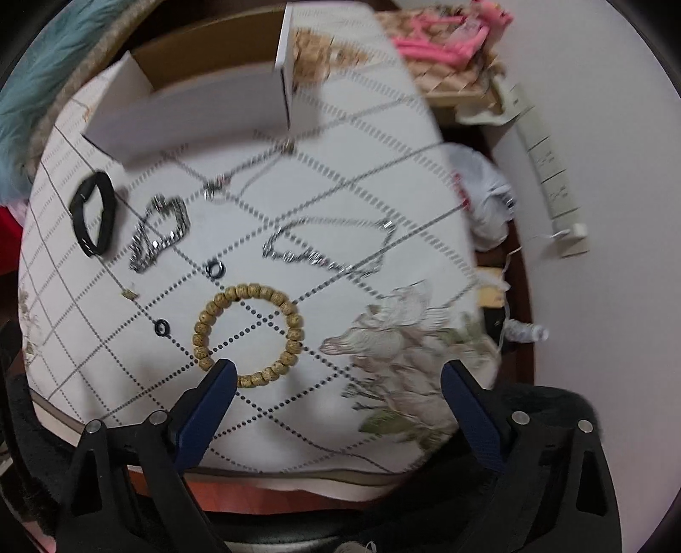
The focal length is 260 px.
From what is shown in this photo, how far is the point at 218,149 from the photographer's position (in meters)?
0.181

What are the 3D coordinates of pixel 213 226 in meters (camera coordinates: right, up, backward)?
(-0.092, 0.047, -0.176)

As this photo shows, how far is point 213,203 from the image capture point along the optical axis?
0.581ft

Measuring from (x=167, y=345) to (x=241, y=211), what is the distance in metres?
0.117

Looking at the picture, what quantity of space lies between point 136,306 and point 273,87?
0.636 ft

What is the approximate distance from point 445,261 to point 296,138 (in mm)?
151

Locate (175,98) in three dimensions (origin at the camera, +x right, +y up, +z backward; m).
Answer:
(-0.113, 0.133, -0.119)

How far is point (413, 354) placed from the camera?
177 mm

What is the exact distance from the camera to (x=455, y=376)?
9.3cm

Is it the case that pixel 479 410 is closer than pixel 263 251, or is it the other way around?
pixel 479 410

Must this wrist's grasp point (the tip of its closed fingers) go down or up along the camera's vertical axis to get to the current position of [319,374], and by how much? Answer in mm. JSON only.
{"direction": "down", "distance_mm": 22}

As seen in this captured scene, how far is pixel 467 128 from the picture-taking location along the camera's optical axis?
61.1cm

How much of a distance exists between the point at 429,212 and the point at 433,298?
65 mm

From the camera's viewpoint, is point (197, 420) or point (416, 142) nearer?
point (197, 420)

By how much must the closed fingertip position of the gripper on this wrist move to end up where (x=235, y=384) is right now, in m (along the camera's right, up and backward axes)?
(-0.047, -0.006, 0.024)

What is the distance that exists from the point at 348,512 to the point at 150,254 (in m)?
0.332

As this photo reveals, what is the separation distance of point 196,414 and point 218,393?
1.8 centimetres

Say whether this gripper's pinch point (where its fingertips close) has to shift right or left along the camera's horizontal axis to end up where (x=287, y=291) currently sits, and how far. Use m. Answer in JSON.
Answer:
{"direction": "left", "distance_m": 0.035}

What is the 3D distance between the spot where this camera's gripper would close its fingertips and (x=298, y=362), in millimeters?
53

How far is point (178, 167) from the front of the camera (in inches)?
6.99

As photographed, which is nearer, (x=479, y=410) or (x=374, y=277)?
(x=479, y=410)

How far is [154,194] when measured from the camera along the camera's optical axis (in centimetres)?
17.4

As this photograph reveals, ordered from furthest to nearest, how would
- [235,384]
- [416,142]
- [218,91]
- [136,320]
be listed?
[416,142] → [136,320] → [218,91] → [235,384]

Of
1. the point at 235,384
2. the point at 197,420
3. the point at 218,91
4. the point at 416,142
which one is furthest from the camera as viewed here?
the point at 416,142

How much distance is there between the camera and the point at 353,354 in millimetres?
174

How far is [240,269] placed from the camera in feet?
0.572

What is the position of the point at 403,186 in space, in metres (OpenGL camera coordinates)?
(0.050, 0.078, -0.186)
